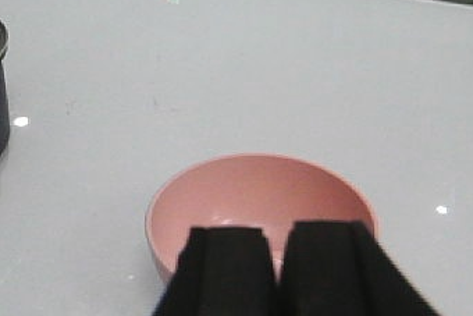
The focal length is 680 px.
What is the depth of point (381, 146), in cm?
58.7
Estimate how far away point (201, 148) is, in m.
0.568
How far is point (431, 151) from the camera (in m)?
0.585
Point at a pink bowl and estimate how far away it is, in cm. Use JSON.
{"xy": [267, 194], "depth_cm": 46.2}
